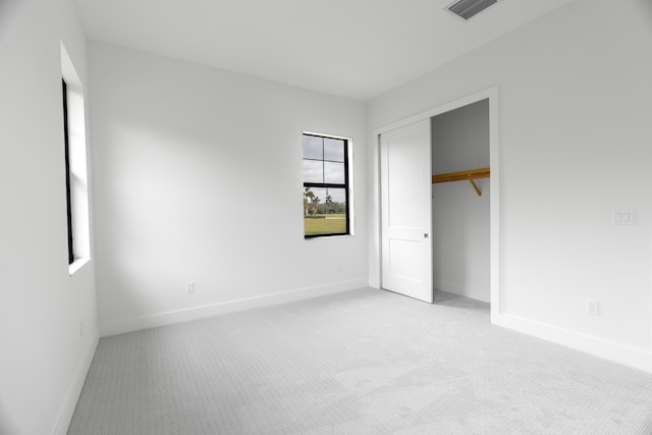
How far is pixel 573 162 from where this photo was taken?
2557 mm

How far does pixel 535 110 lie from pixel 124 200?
3783 millimetres

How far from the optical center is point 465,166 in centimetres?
410

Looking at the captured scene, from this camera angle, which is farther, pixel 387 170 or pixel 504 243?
pixel 387 170

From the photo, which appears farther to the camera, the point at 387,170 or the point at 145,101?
the point at 387,170

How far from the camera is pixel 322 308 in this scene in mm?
3740

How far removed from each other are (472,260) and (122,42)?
442cm

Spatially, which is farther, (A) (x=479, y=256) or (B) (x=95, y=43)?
(A) (x=479, y=256)

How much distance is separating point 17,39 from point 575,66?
343 centimetres

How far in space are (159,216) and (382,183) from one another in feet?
9.13

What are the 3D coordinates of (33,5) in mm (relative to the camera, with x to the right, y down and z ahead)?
(-1352, -978, 1494)

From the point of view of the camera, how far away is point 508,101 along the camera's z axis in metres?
2.95

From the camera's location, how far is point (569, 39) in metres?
2.53

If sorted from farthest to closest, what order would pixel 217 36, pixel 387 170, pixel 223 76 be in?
pixel 387 170, pixel 223 76, pixel 217 36

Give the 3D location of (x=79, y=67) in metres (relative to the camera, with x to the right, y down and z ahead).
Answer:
(-1.94, -1.18, 2.55)

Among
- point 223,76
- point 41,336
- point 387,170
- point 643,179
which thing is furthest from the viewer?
point 387,170

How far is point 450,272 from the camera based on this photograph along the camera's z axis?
14.3ft

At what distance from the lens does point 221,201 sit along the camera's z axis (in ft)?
11.6

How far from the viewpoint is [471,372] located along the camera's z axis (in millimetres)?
2207

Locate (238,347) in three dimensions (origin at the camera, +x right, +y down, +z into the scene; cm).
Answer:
(-72, 108, 268)

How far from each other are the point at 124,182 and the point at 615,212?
13.4 feet

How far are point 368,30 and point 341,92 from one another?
1.44 m

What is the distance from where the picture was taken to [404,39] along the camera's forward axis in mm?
3010
